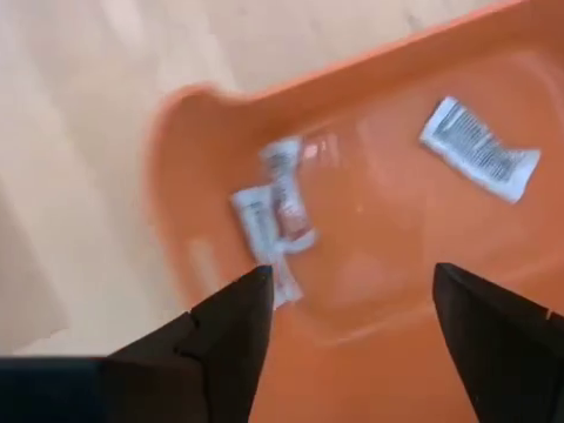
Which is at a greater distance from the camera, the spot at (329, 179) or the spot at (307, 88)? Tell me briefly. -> The spot at (329, 179).
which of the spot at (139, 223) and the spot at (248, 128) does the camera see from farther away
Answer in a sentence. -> It's the spot at (139, 223).
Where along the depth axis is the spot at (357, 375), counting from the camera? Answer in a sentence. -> It's 18.7 cm away.
